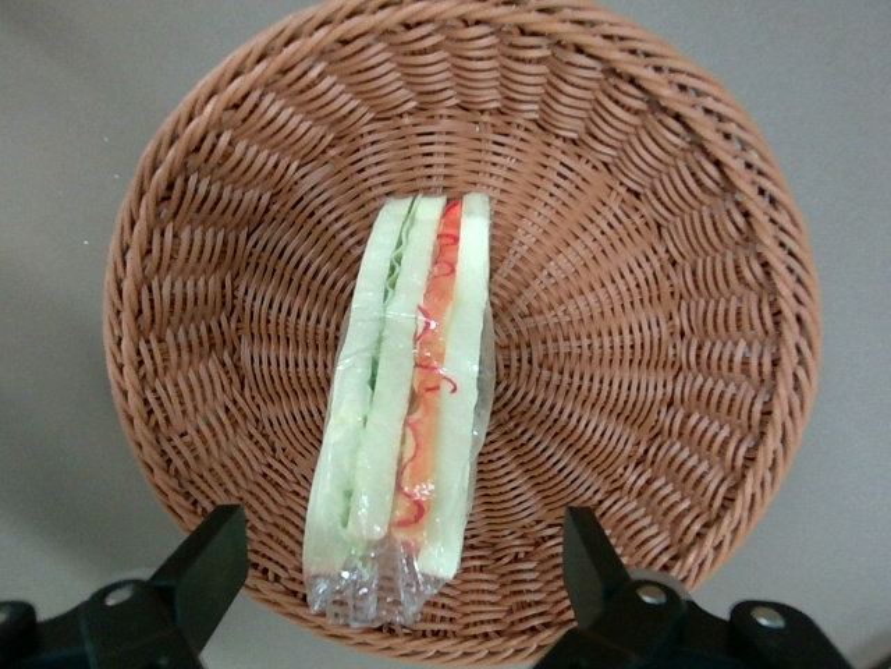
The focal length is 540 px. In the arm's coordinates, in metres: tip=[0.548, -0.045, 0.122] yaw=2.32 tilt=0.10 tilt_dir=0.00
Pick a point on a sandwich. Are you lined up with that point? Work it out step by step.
Sandwich: pixel (405, 403)
Where the gripper would land: (409, 512)
Error right in the picture ≈ -0.004 m
Error up in the picture ≈ 0.027 m
Picture right, in the arm's axes = (cos(yaw), sin(yaw)) = (cos(2.32), sin(2.32)) = (-0.681, 0.732)
Picture up, in the arm's axes = (-sin(yaw), cos(yaw)) = (-0.732, -0.681)
Move = error right × picture right + error up × picture up = -0.004 × (-0.681, 0.732) + 0.027 × (-0.732, -0.681) = (-0.017, -0.021) m
New position = tip + move = (0.548, -0.045) + (-0.017, -0.021) = (0.531, -0.066) m
Distance to move = √((-0.017)² + (-0.021)²) = 0.027 m
Lined up (within 0.02 m)? 0.027 ≥ 0.02, so no
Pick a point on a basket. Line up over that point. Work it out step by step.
Basket: pixel (670, 225)
Where the gripper would land: (409, 512)
Error right in the picture ≈ 0.104 m
Error up in the picture ≈ 0.082 m
Picture right, in the arm's axes = (cos(yaw), sin(yaw)) = (cos(2.32), sin(2.32)) = (-0.681, 0.732)
Picture up, in the arm's axes = (-sin(yaw), cos(yaw)) = (-0.732, -0.681)
Move = error right × picture right + error up × picture up = 0.104 × (-0.681, 0.732) + 0.082 × (-0.732, -0.681) = (-0.131, 0.020) m
New position = tip + move = (0.548, -0.045) + (-0.131, 0.020) = (0.417, -0.025) m
Distance to move = √((-0.131)² + 0.020²) = 0.133 m
Lined up before the move (within 0.02 m)? 0.133 ≥ 0.02, so no
